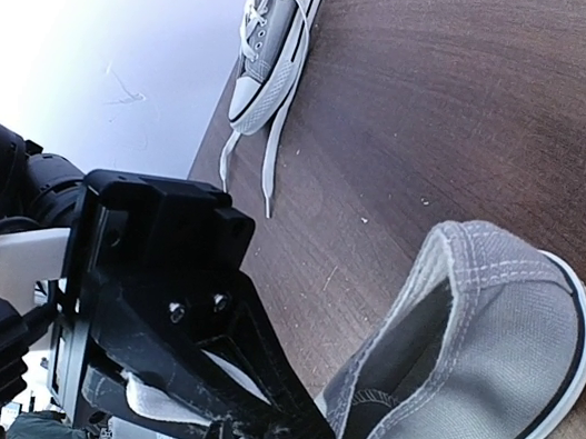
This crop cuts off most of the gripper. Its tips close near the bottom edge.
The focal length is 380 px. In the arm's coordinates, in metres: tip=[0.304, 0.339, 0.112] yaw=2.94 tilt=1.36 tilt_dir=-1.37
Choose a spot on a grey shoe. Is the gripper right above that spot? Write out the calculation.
Grey shoe: at (281, 6)
Going straight down, the gripper lands at: (247, 436)
Error right in the image ≈ 0.018 m
Error up in the image ≈ 0.387 m
Image right, in the arm's axes = (cos(yaw), sin(yaw)) = (cos(2.94), sin(2.94)) = (-0.980, 0.200)
Image up, in the arm's axes = (-sin(yaw), cos(yaw)) = (-0.200, -0.980)
Move = error right × image right + error up × image up = 0.018 × (-0.980, 0.200) + 0.387 × (-0.200, -0.980) = (-0.095, -0.376) m
Goal = tip + move = (0.304, 0.339) + (-0.095, -0.376) = (0.209, -0.037) m
Distance to move = √((-0.095)² + (-0.376)²) = 0.388 m
Lined up (within 0.02 m)? 0.388 ≥ 0.02, so no
